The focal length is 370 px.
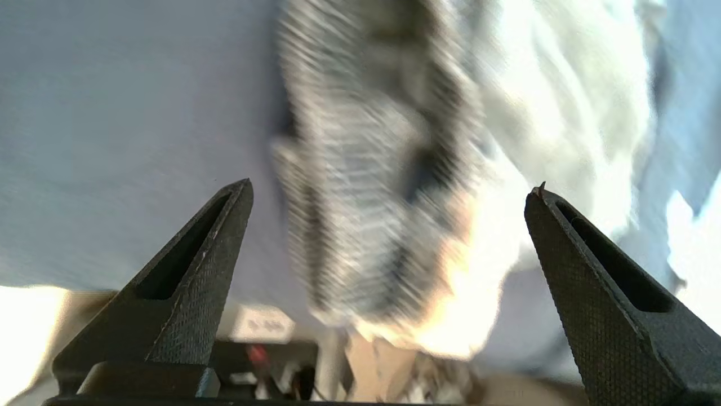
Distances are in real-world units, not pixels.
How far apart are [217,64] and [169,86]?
0.021m

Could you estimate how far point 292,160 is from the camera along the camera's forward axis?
184 millimetres

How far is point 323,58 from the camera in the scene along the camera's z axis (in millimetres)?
179

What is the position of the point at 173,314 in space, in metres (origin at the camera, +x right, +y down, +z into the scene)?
(-0.036, 0.020, 0.069)

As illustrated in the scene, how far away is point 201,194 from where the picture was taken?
0.173 meters

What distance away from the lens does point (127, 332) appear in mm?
65

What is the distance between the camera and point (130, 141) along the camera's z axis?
0.154 meters

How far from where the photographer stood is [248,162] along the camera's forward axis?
17.5cm

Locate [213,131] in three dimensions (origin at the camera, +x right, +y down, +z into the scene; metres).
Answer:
(-0.065, -0.034, 0.161)

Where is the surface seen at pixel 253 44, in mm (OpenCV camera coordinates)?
(-47, -72, 159)

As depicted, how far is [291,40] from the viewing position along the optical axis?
16.8cm

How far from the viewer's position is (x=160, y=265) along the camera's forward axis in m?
0.080

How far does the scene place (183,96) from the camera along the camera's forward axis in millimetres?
150
